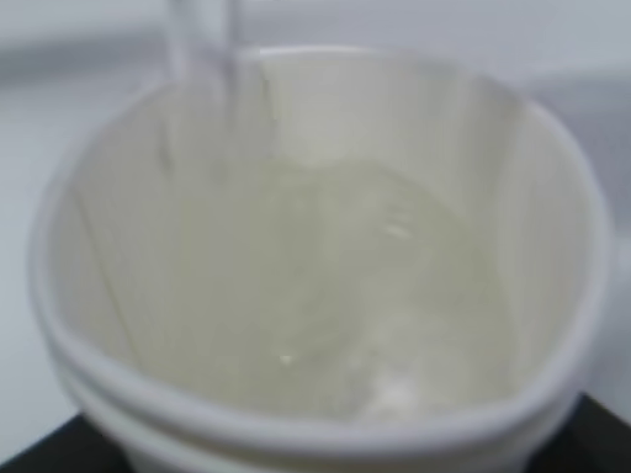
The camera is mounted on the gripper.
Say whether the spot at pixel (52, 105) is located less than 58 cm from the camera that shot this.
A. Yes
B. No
A. Yes

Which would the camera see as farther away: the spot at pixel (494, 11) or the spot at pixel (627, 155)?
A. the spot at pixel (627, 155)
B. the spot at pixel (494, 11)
B. the spot at pixel (494, 11)

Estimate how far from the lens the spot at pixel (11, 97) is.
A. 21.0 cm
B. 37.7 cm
B. 37.7 cm

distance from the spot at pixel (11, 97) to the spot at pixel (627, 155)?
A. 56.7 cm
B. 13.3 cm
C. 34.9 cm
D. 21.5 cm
C. 34.9 cm

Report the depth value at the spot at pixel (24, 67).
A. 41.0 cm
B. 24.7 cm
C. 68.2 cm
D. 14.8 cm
A. 41.0 cm

